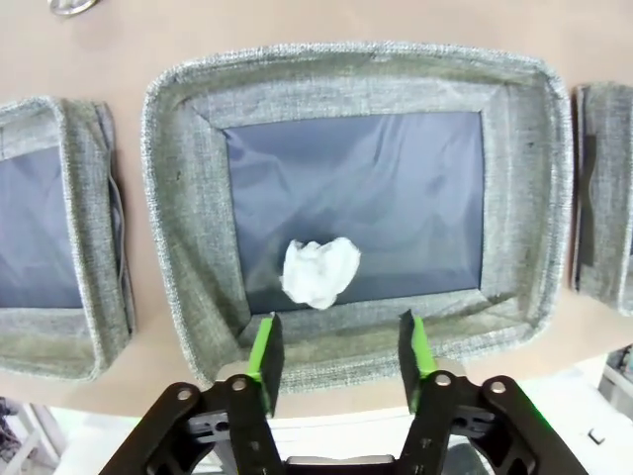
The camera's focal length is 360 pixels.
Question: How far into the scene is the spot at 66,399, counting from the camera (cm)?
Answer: 31.9

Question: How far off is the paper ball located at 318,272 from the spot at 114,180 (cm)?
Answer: 19.0

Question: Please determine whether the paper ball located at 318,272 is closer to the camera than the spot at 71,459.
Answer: yes

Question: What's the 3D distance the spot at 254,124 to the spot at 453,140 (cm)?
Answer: 16.2

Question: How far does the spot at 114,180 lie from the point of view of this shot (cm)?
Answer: 26.8

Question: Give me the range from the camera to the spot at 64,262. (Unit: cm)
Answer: 27.7

